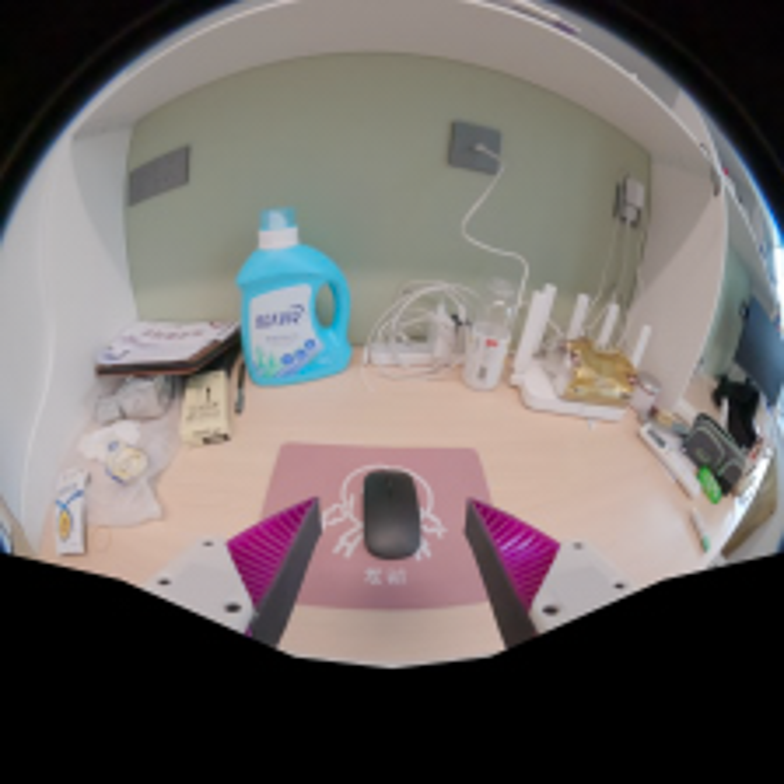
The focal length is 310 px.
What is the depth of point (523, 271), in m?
0.523
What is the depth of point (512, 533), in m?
0.115
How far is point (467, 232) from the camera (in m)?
0.478
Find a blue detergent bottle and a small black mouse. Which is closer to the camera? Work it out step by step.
Blue detergent bottle: at (285, 341), depth ≈ 44.1 cm
Small black mouse: at (390, 495), depth ≈ 31.0 cm
Compare the depths: 31.0 < 44.1
Answer: small black mouse
